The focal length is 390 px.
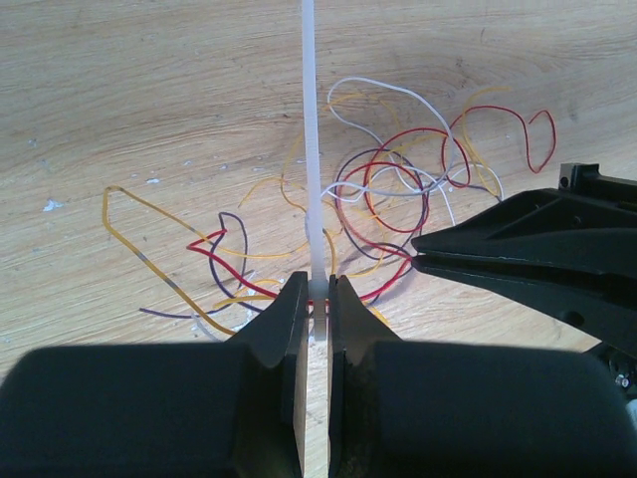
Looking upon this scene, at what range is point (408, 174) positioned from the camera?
362 mm

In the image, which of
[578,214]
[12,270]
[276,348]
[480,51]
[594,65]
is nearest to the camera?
[276,348]

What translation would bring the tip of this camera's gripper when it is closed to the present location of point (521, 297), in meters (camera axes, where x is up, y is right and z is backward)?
(-0.011, 0.107, -0.044)

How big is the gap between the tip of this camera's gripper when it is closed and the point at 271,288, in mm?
174

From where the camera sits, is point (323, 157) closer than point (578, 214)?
No

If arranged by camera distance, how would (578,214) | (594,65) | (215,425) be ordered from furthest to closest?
(594,65) → (578,214) → (215,425)

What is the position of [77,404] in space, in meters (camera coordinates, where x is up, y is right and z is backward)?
(-0.013, -0.020, -0.031)

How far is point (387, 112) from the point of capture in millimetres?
352

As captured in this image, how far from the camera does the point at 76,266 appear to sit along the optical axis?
26.9 centimetres

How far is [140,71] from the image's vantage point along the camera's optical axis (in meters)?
0.279

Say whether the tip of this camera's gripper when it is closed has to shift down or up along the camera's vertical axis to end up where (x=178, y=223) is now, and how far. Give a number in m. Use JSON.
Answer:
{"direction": "up", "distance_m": 0.030}

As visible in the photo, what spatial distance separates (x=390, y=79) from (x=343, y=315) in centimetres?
30.8

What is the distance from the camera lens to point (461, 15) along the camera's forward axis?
0.377 meters

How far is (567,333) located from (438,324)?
184 millimetres

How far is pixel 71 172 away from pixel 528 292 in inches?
11.51

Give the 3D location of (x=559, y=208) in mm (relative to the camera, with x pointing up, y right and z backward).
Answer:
(15, 113, -182)

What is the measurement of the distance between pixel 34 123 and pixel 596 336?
13.72 inches

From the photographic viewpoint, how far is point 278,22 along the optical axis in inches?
12.33

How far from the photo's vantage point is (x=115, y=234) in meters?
0.277

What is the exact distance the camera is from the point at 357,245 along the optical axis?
1.134 ft

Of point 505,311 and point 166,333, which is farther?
point 505,311

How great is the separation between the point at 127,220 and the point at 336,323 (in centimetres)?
23.6

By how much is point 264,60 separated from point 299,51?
31 mm

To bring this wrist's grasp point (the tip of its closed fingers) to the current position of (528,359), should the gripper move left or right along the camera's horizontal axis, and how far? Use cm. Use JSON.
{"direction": "right", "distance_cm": 2.4}

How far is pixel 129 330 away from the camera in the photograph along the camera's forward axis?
0.927 ft

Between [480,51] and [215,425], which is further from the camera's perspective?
[480,51]

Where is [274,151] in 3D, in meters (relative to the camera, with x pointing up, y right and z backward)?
(0.072, -0.036, -0.316)
